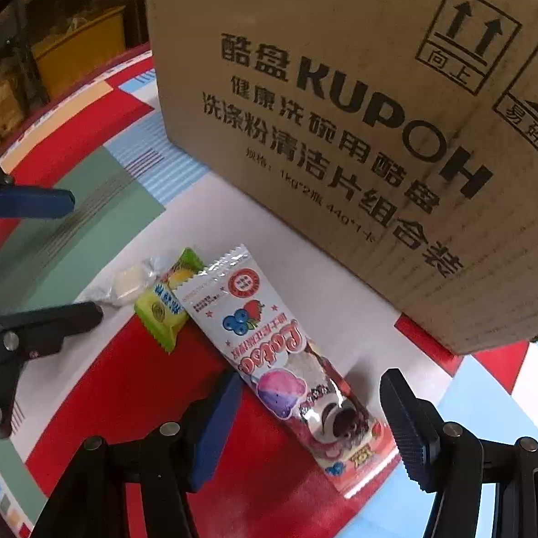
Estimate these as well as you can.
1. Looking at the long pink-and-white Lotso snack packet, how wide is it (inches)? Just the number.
1.2
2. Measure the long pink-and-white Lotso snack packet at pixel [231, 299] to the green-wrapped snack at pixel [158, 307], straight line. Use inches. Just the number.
1.5
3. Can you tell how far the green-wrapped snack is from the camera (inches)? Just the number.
4.6
